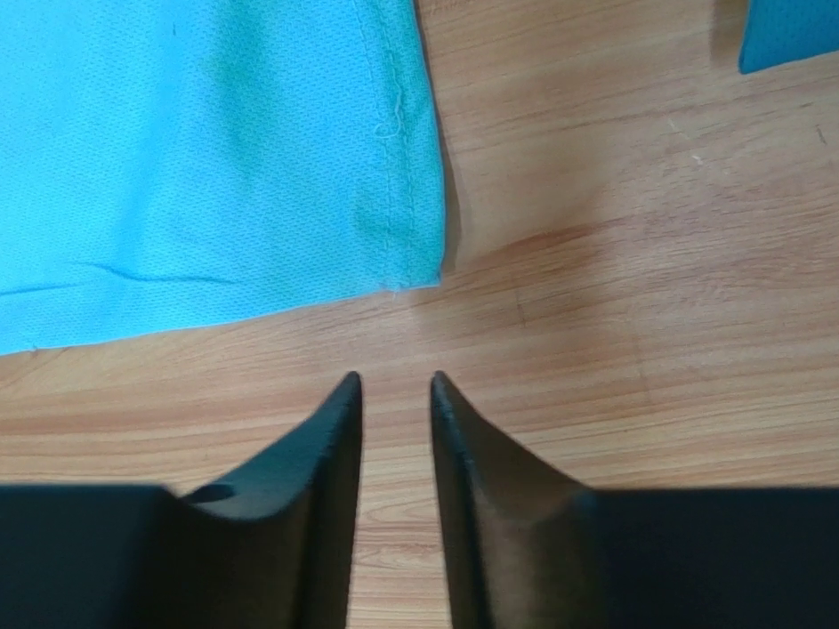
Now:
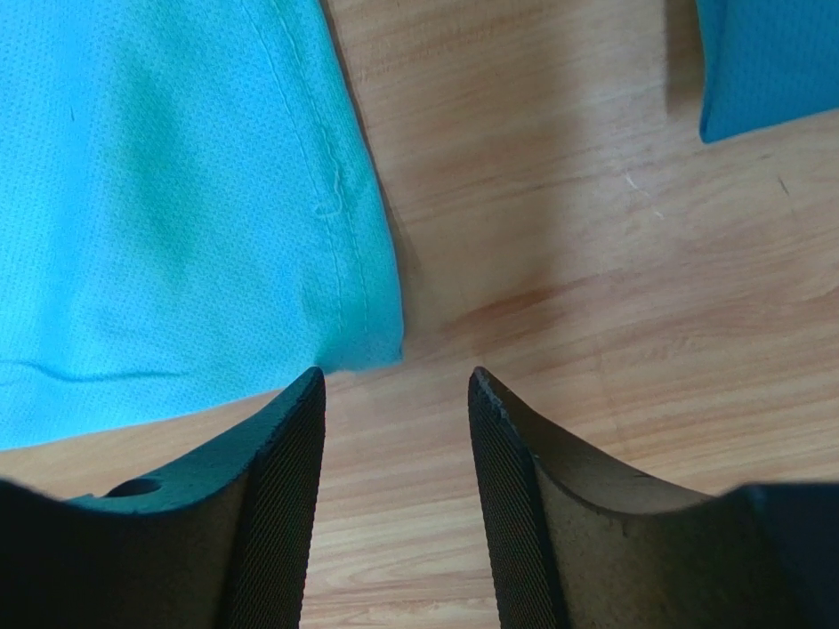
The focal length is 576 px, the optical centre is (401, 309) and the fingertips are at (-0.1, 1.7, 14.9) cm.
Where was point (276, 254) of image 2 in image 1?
[335, 173]
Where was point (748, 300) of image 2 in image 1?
[780, 251]
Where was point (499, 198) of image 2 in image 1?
[546, 133]
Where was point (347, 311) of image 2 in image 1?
[394, 229]
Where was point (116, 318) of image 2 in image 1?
[185, 222]
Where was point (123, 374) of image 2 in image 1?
[183, 277]
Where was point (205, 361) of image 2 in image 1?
[259, 272]
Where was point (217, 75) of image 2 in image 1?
[304, 0]
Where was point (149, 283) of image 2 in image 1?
[218, 191]
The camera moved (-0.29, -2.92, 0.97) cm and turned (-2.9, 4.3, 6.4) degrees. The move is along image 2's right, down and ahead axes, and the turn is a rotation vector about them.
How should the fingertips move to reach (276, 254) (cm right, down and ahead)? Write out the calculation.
In image 1: (335, 173)
Lens distortion: small
Corrected for the turn = (335, 173) rotated by (2.9, -4.3, -6.4) degrees = (273, 151)
Disparity in y = 151 - 254 = -103 px
Pixels from centre = 151 - 309 = -158 px
Depth = (focal length × move down - pixels from centre × move ahead) / disparity = (576 × (-2.92) - (-158) × 0.97) / (-103) = (-1681.92 - (-153.26)) / (-103) = -1528.66 / (-103) = 14.8 cm
Right of the camera = (x - centre x) × depth / focal length = (276 - 401) × 14.8 / 576 = -3.2 cm
Down from the camera = (y - centre y) × depth / focal length = (254 - 309) × 14.8 / 576 = -1.4 cm
From the fingertips = (right, down, depth) - fingertips = (-3.2, -1.4, 14.8) - (-0.1, 1.7, 14.9) = (-3.1, -3.1, -0.1) cm
Between the fingers? no
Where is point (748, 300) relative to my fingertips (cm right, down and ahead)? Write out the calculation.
In image 1: (780, 251)
Lens distortion: small
Corrected for the turn = (780, 251) rotated by (2.9, -4.3, -6.4) degrees = (714, 187)
Disparity in y = 187 - 300 = -113 px
Pixels from centre = 187 - 309 = -122 px
Depth = (focal length × move down - pixels from centre × move ahead) / disparity = (576 × (-2.92) - (-122) × 0.97) / (-113) = (-1681.92 - (-118.34)) / (-113) = -1563.58 / (-113) = 13.8 cm
Right of the camera = (x - centre x) × depth / focal length = (748 - 401) × 13.8 / 576 = 8.3 cm
Down from the camera = (y - centre y) × depth / focal length = (300 - 309) × 13.8 / 576 = -0.2 cm
From the fingertips = (right, down, depth) - fingertips = (8.3, -0.2, 13.8) - (-0.1, 1.7, 14.9) = (8.4, -1.9, -1.1) cm
Between the fingers? no
